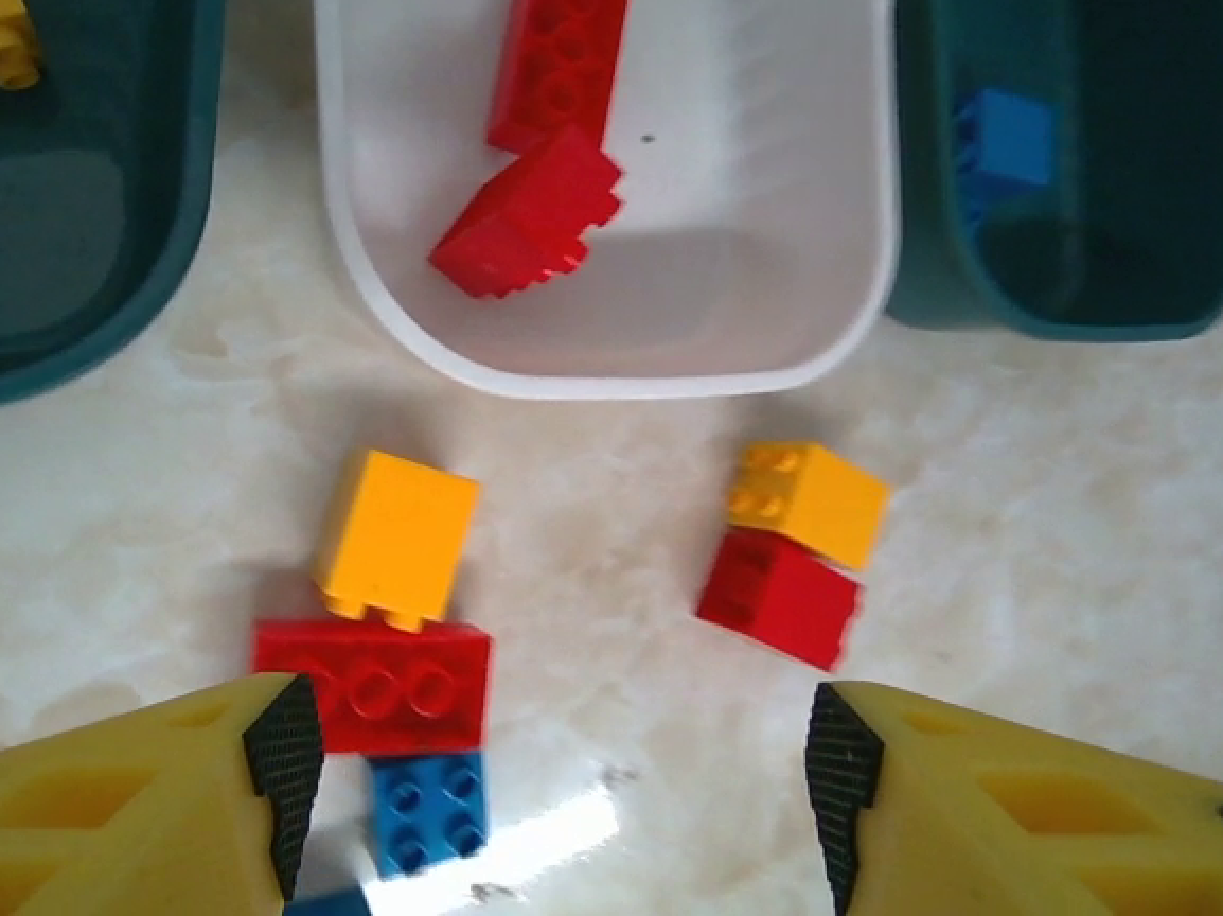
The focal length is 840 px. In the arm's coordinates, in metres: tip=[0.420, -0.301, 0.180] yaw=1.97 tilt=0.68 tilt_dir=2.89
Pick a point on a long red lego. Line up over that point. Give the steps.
Long red lego: at (399, 694)
Spot straight below the gripper: (336, 580)
Offset right in the picture: about 0.020 m
Offset up in the picture: about -0.033 m
Picture right, in the arm's axes = (cos(yaw), sin(yaw)) = (cos(1.97), sin(1.97)) = (-0.389, 0.921)
Picture up, in the arm's axes = (-sin(yaw), cos(yaw)) = (-0.921, -0.389)
Move = offset right * picture right + offset up * picture up = 0.020 * (-0.389, 0.921) + (-0.033) * (-0.921, -0.389) = (0.023, 0.031) m
New position = tip + move = (0.420, -0.301) + (0.023, 0.031) = (0.443, -0.270) m
Length of the move = sqrt(0.023^2 + 0.031^2) = 0.039 m
Already lined up (within 0.02 m)? 0.039 >= 0.02, so no
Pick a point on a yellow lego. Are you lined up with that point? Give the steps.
Yellow lego: at (399, 514)
Spot straight below the gripper: (336, 580)
Offset right in the picture: about 0.016 m
Offset up in the picture: about 0.016 m
Picture right, in the arm's axes = (cos(yaw), sin(yaw)) = (cos(1.97), sin(1.97)) = (-0.389, 0.921)
Picture up, in the arm's axes = (-sin(yaw), cos(yaw)) = (-0.921, -0.389)
Move = offset right * picture right + offset up * picture up = 0.016 * (-0.389, 0.921) + 0.016 * (-0.921, -0.389) = (-0.021, 0.009) m
New position = tip + move = (0.420, -0.301) + (-0.021, 0.009) = (0.399, -0.292) m
Length of the move = sqrt((-0.021)^2 + 0.009^2) = 0.023 m
Lined up (within 0.02 m)? 0.023 >= 0.02, so no
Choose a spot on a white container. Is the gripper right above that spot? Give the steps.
White container: at (738, 274)
Spot straight below the gripper: (336, 580)
Offset right in the picture: about 0.138 m
Offset up in the picture: about 0.095 m
Picture right, in the arm's axes = (cos(yaw), sin(yaw)) = (cos(1.97), sin(1.97)) = (-0.389, 0.921)
Picture up, in the arm's axes = (-sin(yaw), cos(yaw)) = (-0.921, -0.389)
Move = offset right * picture right + offset up * picture up = 0.138 * (-0.389, 0.921) + 0.095 * (-0.921, -0.389) = (-0.141, 0.090) m
New position = tip + move = (0.420, -0.301) + (-0.141, 0.090) = (0.279, -0.211) m
Length of the move = sqrt((-0.141)^2 + 0.090^2) = 0.167 m
Lined up (within 0.02 m)? 0.167 >= 0.02, so no
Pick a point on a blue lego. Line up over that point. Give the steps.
Blue lego: at (429, 798)
Spot straight below the gripper: (336, 580)
Offset right in the picture: about 0.029 m
Offset up in the picture: about -0.063 m
Picture right, in the arm's axes = (cos(yaw), sin(yaw)) = (cos(1.97), sin(1.97)) = (-0.389, 0.921)
Picture up, in the arm's axes = (-sin(yaw), cos(yaw)) = (-0.921, -0.389)
Move = offset right * picture right + offset up * picture up = 0.029 * (-0.389, 0.921) + (-0.063) * (-0.921, -0.389) = (0.047, 0.051) m
New position = tip + move = (0.420, -0.301) + (0.047, 0.051) = (0.467, -0.250) m
Length of the move = sqrt(0.047^2 + 0.051^2) = 0.069 m
Already lined up (within 0.02 m)? 0.069 >= 0.02, so no
